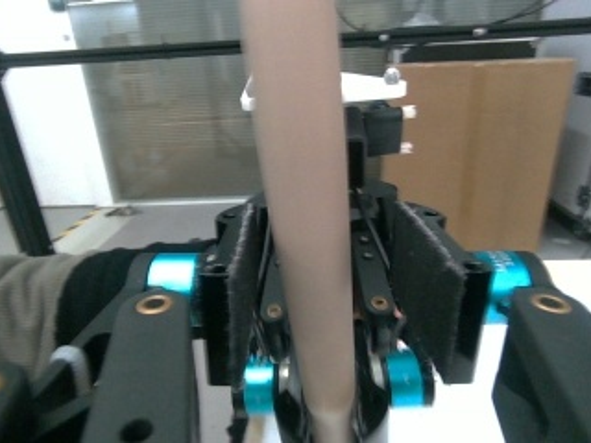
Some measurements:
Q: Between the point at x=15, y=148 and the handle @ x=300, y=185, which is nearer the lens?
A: handle @ x=300, y=185
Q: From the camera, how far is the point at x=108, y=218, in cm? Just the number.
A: 257.5
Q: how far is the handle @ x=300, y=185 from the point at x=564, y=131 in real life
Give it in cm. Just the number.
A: 243.9
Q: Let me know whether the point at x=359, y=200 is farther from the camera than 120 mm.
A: yes
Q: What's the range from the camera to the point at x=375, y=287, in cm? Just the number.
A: 12.0
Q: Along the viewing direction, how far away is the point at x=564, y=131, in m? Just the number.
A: 2.057
